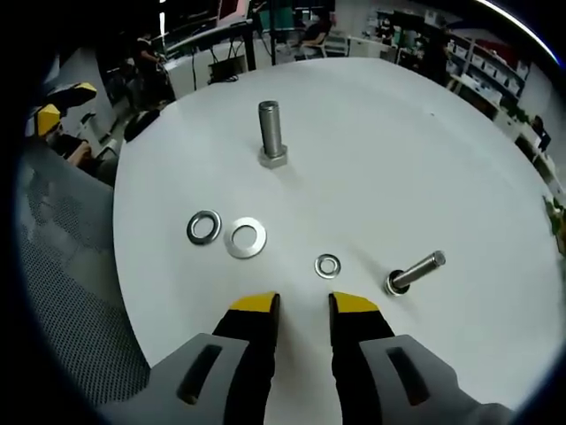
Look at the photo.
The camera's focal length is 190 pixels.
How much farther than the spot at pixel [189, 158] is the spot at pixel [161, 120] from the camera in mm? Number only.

94

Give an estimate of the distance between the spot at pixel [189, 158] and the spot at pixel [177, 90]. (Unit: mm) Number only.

2111

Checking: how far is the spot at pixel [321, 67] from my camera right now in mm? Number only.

452

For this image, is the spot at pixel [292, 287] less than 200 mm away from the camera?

yes

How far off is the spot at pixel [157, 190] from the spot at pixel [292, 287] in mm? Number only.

195

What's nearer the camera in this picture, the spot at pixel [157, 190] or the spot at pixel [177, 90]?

spot at pixel [157, 190]

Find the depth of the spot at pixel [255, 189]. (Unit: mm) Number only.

179

